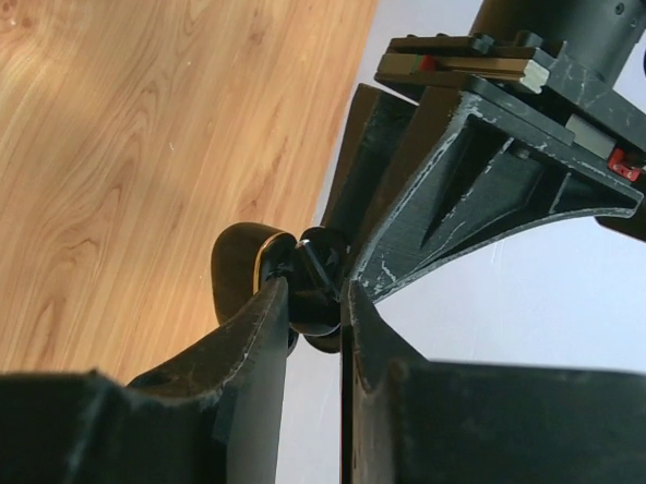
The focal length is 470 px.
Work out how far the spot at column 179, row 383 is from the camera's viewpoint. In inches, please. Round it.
Around 3 inches.
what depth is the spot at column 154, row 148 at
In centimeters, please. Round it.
That's 34 centimeters.
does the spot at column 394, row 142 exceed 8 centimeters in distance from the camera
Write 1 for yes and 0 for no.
1
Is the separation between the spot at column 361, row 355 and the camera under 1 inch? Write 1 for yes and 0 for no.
0
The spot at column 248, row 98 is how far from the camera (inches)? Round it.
It's about 17 inches away.
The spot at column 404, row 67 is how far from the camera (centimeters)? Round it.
17 centimeters from the camera.
